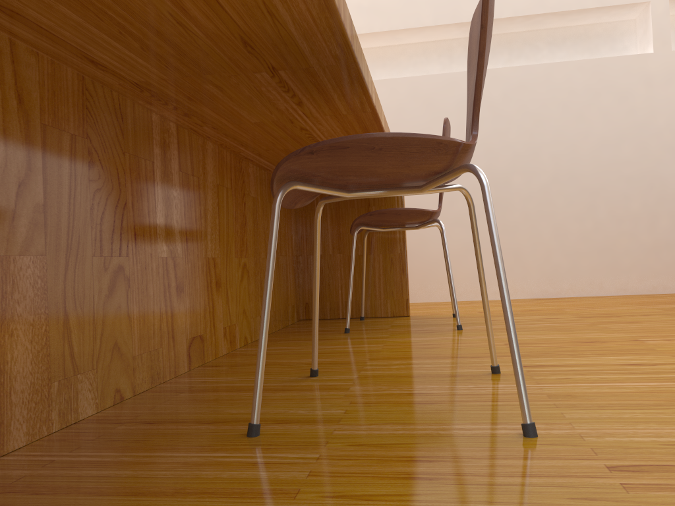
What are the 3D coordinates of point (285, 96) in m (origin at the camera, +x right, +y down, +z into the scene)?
(-0.10, -0.31, 1.14)

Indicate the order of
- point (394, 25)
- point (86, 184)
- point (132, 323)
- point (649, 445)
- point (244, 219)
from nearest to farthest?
point (649, 445)
point (86, 184)
point (132, 323)
point (244, 219)
point (394, 25)

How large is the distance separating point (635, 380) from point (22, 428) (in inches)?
38.0

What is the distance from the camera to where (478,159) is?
3062mm

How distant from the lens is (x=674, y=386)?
3.13ft

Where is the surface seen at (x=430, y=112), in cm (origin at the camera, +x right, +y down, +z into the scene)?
(50, -74, 310)

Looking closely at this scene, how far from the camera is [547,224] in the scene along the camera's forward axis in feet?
9.84

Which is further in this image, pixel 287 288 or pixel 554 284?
pixel 554 284

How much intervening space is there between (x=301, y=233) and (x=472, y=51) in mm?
1439

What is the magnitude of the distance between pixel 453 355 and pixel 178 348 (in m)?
0.62

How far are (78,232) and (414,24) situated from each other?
2.63 metres

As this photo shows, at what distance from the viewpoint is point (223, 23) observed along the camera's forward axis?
0.79 metres

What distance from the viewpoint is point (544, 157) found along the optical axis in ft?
9.86

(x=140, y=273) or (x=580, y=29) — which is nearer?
(x=140, y=273)

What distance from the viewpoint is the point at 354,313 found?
7.83 feet

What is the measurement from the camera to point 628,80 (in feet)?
9.66

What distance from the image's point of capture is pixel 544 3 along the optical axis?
119 inches

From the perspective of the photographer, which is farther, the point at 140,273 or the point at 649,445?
the point at 140,273

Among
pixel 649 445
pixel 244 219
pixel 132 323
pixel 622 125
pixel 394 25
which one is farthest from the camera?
pixel 394 25

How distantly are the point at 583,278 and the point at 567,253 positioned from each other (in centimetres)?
15

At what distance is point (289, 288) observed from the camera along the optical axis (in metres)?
2.27

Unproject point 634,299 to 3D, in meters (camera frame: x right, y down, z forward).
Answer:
(1.35, 0.21, 2.66)

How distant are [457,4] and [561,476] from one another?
2961 millimetres
